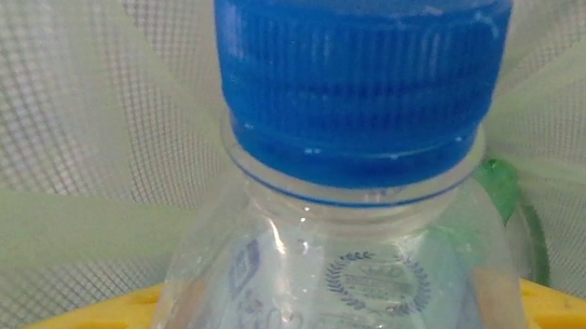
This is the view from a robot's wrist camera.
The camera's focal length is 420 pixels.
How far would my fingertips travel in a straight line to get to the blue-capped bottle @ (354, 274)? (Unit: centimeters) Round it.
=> 3
